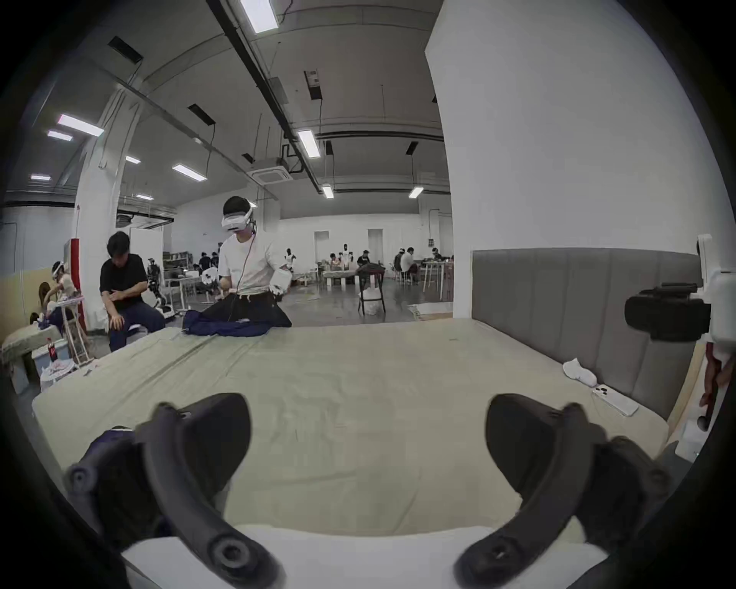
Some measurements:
[INFO] depth reading for the surface at x=465, y=295: 145.0 centimeters
[INFO] the surface at x=514, y=131 observed depth: 70.7 centimeters
[INFO] the surface at x=350, y=352 distance from viewpoint: 78.0 centimeters
[INFO] farther target (the surface at x=223, y=273, the surface at x=242, y=122): the surface at x=242, y=122
[INFO] farther one between the surface at x=432, y=379 and the surface at x=316, y=426: the surface at x=432, y=379
[INFO] measured distance the surface at x=465, y=295 to the surface at x=223, y=273: 169.6 centimeters
